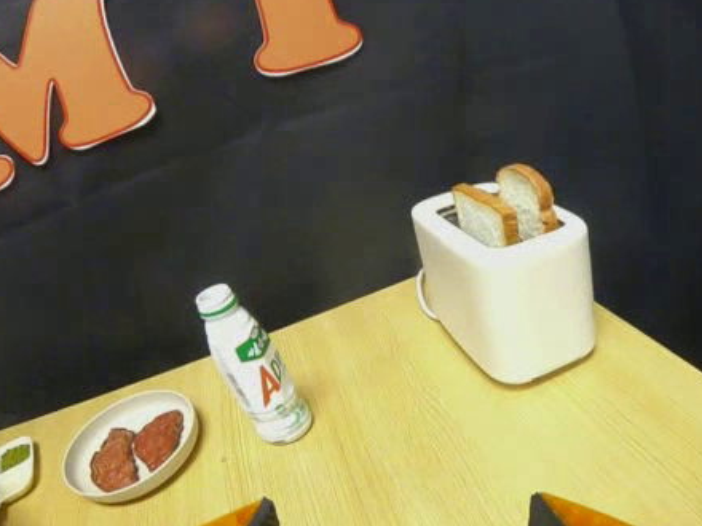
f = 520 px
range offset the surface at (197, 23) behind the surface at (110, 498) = 19.0 cm
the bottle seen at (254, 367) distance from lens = 48.3 cm
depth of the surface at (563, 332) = 46.1 cm
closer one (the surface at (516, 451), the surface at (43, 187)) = the surface at (516, 451)
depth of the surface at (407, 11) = 72.5 cm
